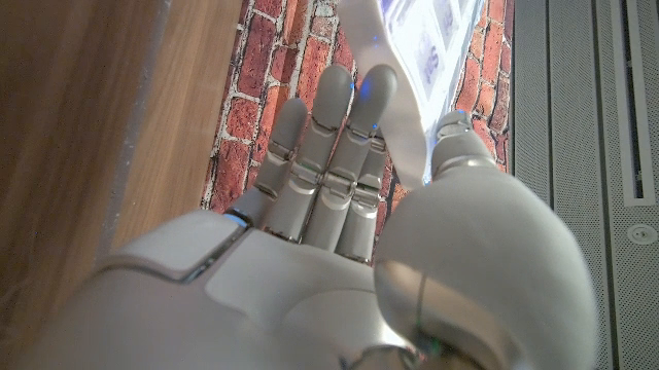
**distance camera the point at x=250, y=139
Measure in centimetres. Digits only.**
50.9

**How far does the camera sit from the point at x=239, y=71 in centimetres? Digits only.**
51.3

**Let me know the depth of the point at x=118, y=13. Measure in centimetres. Digits only.**
17.7

**Depth reading at the point at x=392, y=47 in centimetres? Digits only.**
9.3

